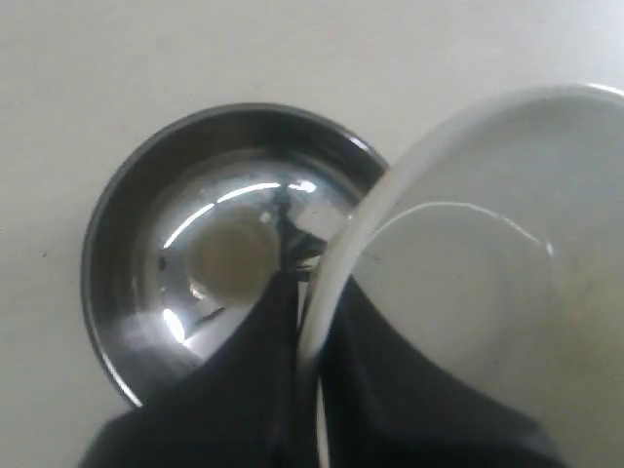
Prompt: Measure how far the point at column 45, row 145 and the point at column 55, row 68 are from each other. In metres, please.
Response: Approx. 0.042 m

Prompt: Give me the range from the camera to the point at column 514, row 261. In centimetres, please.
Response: Approx. 17.7 cm

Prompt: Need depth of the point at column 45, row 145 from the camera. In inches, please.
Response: Approx. 9.8 in

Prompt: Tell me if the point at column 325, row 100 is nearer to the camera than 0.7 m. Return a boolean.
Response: True

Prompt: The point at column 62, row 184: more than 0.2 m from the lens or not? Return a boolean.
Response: True

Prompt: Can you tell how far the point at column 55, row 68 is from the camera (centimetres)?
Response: Approx. 25.5 cm

